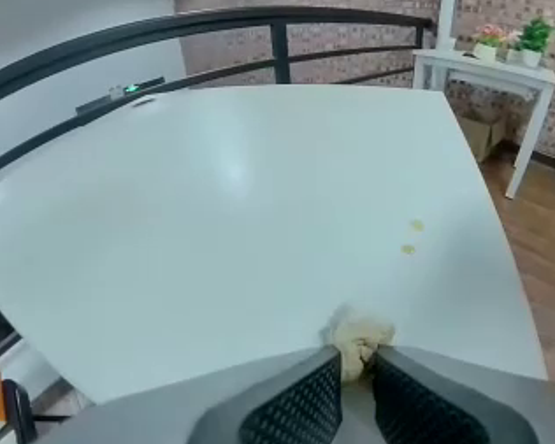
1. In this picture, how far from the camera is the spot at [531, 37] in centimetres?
79.5 cm.
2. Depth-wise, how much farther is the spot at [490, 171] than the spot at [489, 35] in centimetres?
55.6 cm.
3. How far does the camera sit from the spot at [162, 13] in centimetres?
459.7 cm.
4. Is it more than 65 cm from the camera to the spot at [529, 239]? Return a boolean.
True
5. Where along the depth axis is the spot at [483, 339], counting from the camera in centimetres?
10.0 cm.
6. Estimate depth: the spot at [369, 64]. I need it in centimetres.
241.8 cm.
